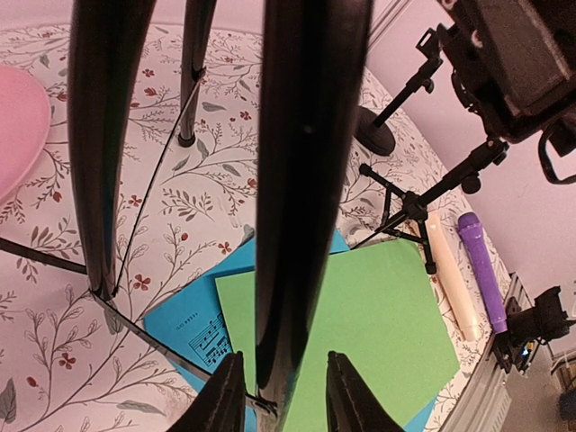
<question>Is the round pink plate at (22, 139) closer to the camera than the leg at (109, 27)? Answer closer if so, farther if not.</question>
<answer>farther</answer>
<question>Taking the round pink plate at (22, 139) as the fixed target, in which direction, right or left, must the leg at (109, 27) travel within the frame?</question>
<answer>left</answer>
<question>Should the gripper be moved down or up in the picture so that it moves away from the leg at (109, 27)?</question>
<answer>down</answer>
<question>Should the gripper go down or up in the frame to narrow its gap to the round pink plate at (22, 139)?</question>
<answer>up</answer>
